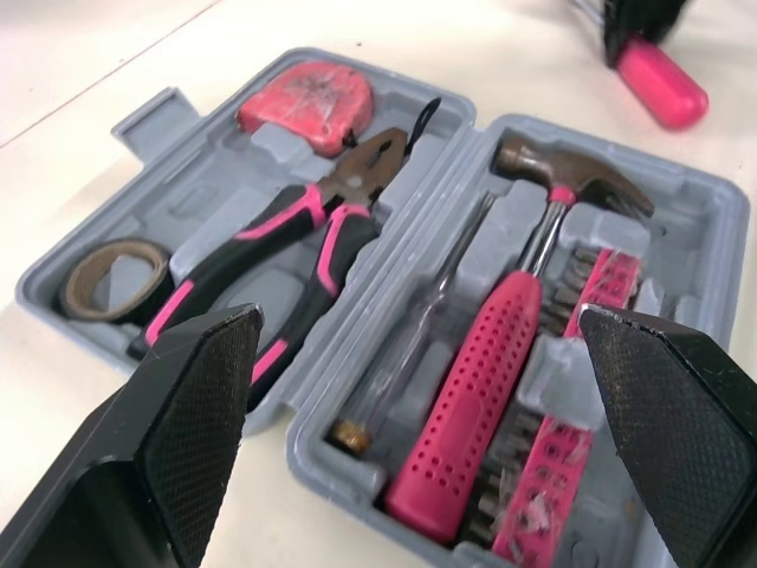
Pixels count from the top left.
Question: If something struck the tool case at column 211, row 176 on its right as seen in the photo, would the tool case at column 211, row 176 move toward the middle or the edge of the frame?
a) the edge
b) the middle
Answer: a) the edge

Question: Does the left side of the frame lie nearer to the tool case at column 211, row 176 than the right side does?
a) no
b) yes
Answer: b) yes

